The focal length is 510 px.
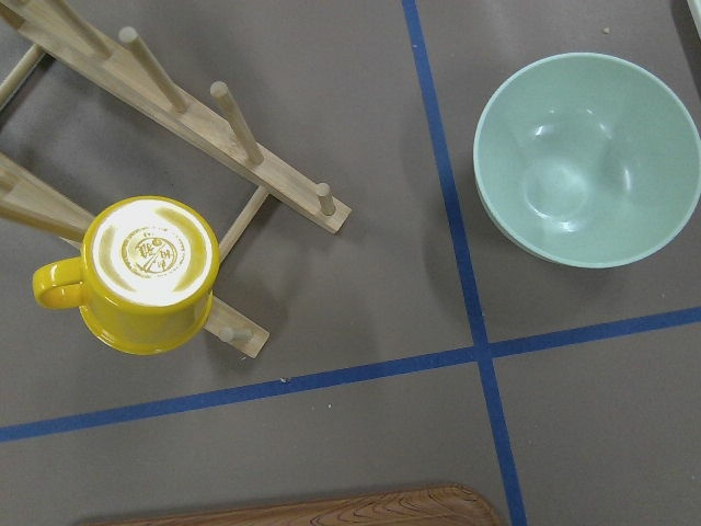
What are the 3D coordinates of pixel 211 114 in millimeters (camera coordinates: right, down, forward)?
(-90, -98, 332)

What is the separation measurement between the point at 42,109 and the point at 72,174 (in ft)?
0.20

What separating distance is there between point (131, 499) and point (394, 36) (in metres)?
0.38

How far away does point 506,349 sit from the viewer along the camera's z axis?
13.42 inches

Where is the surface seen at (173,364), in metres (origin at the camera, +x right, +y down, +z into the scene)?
(-0.122, 0.069, 0.352)

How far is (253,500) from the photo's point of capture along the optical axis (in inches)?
13.20

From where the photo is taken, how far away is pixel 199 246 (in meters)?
0.27

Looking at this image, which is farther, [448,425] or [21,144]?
[21,144]

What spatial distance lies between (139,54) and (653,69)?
13.47 inches

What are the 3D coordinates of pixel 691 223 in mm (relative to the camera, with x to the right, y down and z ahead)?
(231, -29, 343)

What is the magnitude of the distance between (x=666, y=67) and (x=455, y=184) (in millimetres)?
174

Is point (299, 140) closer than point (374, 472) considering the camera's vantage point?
No

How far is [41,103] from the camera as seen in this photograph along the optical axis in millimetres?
385

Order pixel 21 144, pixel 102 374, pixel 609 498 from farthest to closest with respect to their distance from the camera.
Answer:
1. pixel 21 144
2. pixel 102 374
3. pixel 609 498

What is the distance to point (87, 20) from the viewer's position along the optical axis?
0.40 meters

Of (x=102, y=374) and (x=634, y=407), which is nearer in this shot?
(x=634, y=407)

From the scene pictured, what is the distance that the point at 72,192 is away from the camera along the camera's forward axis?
0.37m

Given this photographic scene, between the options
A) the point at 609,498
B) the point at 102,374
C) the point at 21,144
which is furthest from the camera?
the point at 21,144

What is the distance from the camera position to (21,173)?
0.37 m

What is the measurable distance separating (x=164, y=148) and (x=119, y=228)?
0.14m

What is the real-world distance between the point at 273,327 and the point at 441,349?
0.382ft

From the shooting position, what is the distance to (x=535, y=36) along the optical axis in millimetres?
373

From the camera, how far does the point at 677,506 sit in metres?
0.32
